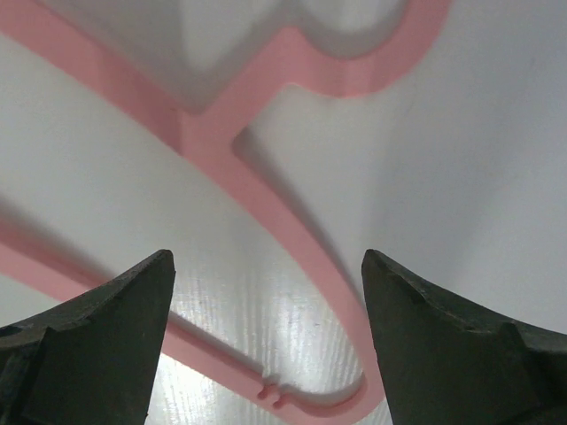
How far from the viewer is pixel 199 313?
214mm

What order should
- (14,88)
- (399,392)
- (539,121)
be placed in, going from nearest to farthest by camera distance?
(399,392) < (14,88) < (539,121)

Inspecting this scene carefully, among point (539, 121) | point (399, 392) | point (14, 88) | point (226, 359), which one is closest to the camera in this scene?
point (399, 392)

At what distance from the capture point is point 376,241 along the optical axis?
0.686 ft

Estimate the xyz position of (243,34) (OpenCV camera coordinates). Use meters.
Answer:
(-0.016, -0.070, 0.149)

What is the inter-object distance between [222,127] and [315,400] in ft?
0.672

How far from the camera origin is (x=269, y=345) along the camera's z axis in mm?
235

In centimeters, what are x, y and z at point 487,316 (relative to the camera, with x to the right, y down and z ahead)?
(4.6, 2.4, 8.7)

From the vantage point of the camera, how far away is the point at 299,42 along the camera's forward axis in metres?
0.154

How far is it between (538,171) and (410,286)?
0.485ft

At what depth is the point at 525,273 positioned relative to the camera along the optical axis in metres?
0.241

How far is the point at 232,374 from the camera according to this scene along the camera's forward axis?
0.242m

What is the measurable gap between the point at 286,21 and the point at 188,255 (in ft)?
0.386

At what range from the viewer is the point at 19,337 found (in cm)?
6.6

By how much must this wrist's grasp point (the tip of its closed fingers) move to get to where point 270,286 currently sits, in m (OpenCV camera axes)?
(-0.001, 0.024, 0.063)

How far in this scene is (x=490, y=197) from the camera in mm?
208

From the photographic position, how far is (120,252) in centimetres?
18.7

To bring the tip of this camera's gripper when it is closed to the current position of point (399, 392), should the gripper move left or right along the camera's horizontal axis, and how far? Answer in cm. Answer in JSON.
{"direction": "right", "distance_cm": 3.9}

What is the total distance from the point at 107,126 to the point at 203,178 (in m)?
0.046

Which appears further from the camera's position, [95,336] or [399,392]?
[399,392]

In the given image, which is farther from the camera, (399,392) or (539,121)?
(539,121)

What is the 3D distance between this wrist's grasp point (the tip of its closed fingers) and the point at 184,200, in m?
0.055

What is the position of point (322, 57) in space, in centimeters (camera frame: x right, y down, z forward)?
(1.6, -6.4, 15.9)

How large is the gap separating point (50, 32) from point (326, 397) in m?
0.265

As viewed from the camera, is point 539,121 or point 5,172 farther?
point 539,121

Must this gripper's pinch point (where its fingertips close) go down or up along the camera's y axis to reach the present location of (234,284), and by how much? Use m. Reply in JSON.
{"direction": "down", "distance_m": 0.022}

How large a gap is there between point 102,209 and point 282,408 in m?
0.187
